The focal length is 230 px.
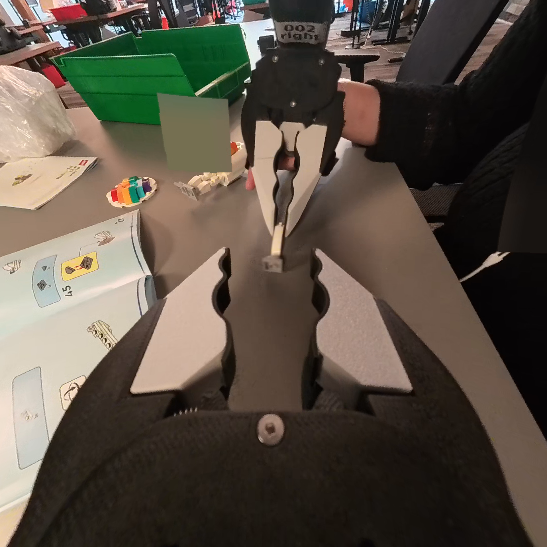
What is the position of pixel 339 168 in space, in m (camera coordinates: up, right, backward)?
(0.138, 0.087, -0.302)

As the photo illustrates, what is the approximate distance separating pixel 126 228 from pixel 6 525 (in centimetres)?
21.8

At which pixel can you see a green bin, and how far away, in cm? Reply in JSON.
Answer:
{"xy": [153, 80], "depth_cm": 36.9}

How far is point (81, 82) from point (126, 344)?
1.960ft

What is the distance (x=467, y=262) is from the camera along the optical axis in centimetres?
19.1

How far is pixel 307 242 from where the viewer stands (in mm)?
227

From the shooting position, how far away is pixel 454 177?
31.8 cm

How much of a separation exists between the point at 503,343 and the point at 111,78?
0.625 metres

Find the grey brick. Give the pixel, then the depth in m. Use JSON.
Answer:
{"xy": [273, 263], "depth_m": 0.200}

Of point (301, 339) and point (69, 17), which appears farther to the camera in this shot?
point (69, 17)

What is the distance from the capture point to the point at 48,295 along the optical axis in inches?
7.89

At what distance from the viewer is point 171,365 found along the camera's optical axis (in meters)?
0.067

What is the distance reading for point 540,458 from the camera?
0.394ft

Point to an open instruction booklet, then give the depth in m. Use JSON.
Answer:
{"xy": [59, 310], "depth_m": 0.199}

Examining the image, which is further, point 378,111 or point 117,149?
point 117,149

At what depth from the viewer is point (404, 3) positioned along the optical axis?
11.562ft

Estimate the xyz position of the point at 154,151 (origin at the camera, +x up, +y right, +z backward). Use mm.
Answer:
(201, -197, -379)

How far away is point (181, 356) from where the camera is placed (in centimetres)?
7.0

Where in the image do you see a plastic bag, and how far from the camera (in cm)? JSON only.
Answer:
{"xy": [26, 112], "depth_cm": 34.6}

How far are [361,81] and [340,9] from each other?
515.3 centimetres

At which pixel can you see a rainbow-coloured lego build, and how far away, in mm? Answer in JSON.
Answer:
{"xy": [131, 191], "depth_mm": 292}

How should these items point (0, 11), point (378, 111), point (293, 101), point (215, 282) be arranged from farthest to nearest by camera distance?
point (0, 11)
point (378, 111)
point (293, 101)
point (215, 282)
